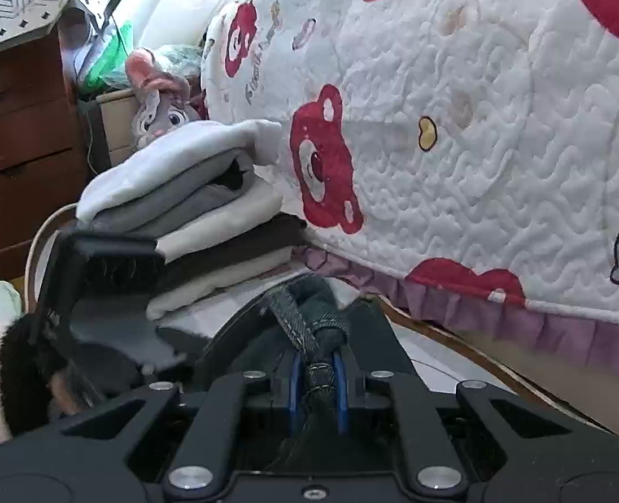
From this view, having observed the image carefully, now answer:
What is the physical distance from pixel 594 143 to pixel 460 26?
18.9cm

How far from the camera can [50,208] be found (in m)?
0.868

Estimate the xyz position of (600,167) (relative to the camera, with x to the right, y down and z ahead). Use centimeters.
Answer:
(24.1, -7.1, 28.3)

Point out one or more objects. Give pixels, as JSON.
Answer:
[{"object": "dark jeans", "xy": [315, 321]}]

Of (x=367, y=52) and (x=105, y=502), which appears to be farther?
(x=367, y=52)

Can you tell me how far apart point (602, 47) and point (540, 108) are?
87 millimetres

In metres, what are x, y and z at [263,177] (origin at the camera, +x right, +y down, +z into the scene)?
(-0.076, -0.123, 0.685)

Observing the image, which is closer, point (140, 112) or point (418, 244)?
point (418, 244)

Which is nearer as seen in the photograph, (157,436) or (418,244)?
(157,436)

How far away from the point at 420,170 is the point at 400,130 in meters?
0.058

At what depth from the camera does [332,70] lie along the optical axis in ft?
1.958

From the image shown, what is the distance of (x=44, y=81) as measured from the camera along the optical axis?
2.498ft

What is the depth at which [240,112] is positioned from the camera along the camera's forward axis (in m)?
0.977

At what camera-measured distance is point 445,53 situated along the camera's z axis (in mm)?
402

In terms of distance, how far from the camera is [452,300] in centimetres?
48.0

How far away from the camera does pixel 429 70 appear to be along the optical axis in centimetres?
43.2

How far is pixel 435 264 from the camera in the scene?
1.651 feet

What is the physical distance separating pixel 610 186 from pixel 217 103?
0.966 m
